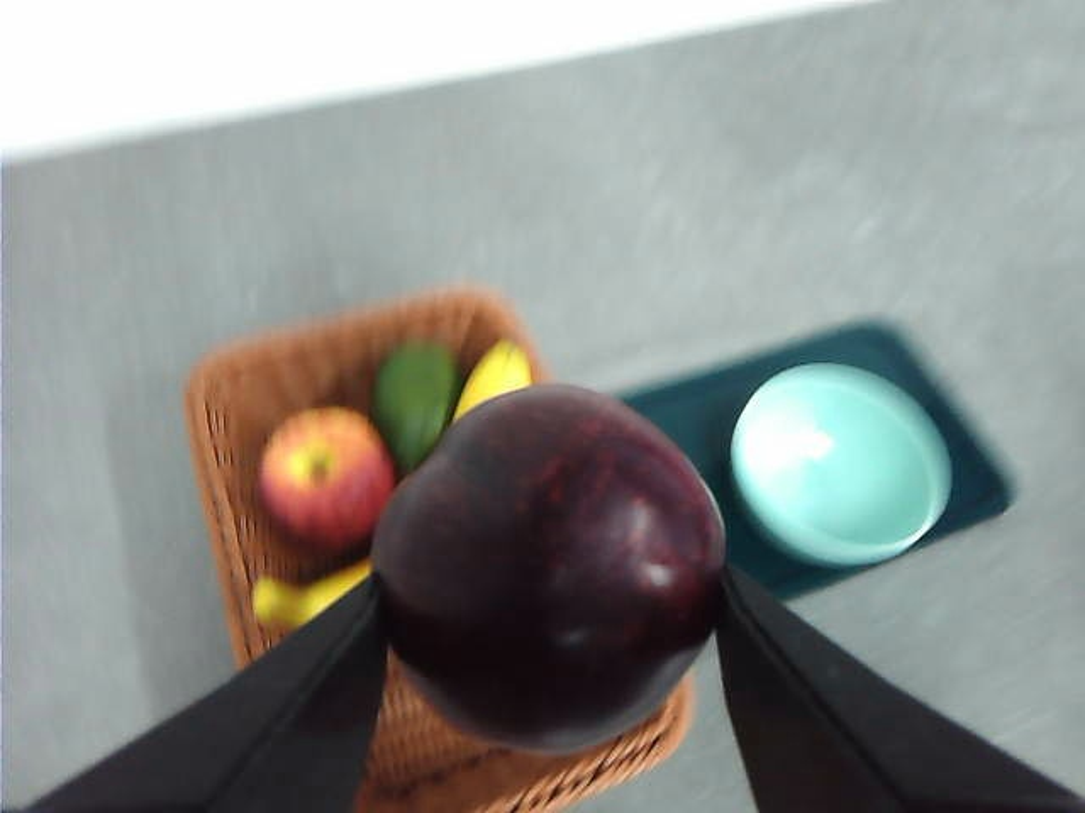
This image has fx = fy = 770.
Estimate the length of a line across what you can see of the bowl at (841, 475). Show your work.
Actual size ≈ 12.4 cm
Edges: (779, 374), (897, 552)
Apparent size = √((897 − 779)² + (552 − 374)²) = 214 px
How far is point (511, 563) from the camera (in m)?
0.100
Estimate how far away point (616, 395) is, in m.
0.529
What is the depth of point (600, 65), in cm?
71.0
